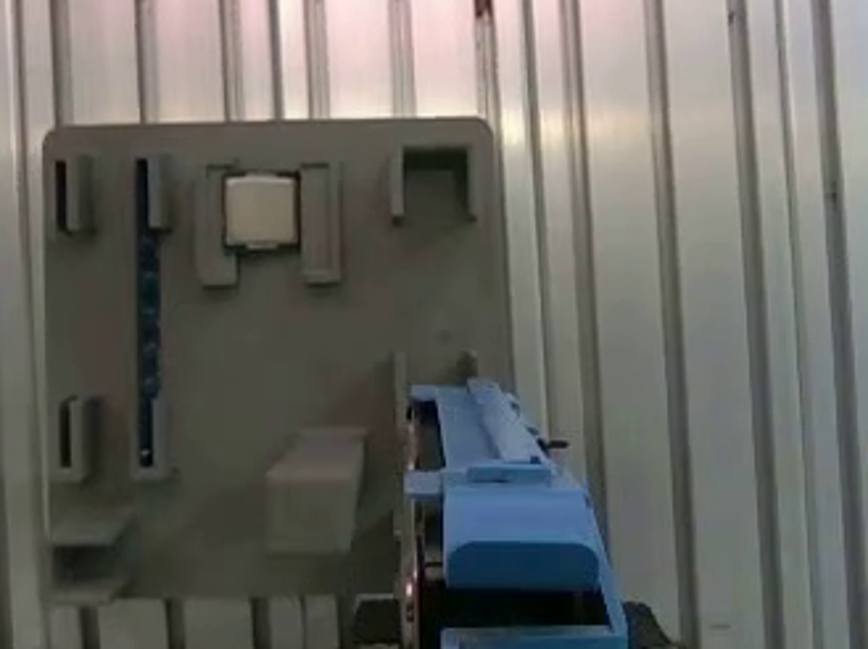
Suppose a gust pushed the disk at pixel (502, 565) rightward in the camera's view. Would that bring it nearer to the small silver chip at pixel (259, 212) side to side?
no
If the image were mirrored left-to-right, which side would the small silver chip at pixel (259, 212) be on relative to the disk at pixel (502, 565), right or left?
right
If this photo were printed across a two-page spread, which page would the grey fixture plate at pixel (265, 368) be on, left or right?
left
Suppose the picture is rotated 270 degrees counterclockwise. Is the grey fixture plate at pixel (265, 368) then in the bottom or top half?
top
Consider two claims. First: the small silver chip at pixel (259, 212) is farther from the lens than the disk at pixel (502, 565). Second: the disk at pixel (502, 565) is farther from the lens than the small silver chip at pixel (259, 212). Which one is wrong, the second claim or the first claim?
the second claim
